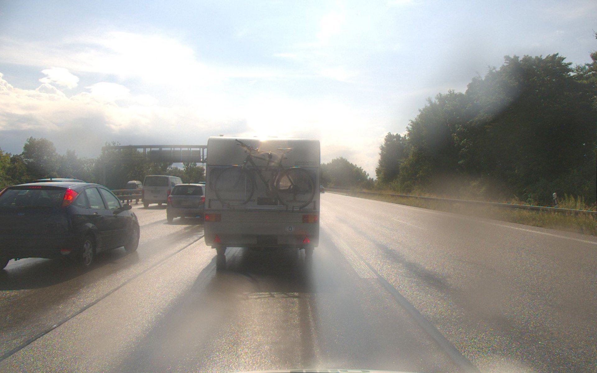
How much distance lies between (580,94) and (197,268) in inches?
1016

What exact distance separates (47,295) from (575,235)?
15606 mm

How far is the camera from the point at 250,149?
28.7 feet

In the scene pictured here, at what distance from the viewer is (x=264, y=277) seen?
8595mm

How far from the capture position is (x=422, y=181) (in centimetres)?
5466

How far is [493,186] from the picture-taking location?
111 feet

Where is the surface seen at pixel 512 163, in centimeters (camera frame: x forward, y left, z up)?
(3210, -1336, 122)

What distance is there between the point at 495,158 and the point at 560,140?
9196 millimetres

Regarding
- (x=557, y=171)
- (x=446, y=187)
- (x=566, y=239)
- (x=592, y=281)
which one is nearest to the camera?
(x=592, y=281)

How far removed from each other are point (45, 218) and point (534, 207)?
20273 millimetres

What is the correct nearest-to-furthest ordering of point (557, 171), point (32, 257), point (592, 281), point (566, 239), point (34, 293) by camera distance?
point (34, 293) < point (32, 257) < point (592, 281) < point (566, 239) < point (557, 171)

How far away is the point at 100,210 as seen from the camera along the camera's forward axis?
9.21 metres

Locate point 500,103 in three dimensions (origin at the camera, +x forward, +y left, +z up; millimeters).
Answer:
(28799, -11286, 4400)

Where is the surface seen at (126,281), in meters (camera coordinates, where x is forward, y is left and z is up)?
(7.94, 2.80, -1.48)

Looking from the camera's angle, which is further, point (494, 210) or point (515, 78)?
point (515, 78)

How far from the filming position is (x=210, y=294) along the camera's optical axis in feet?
29.7

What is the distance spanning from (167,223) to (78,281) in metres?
11.2

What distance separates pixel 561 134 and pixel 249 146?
2293cm

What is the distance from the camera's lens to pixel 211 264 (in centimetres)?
910

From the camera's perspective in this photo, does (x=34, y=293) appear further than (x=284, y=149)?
No

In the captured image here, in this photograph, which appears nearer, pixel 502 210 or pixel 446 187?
pixel 502 210

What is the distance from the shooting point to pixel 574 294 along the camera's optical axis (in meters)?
7.19

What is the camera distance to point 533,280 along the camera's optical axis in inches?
323
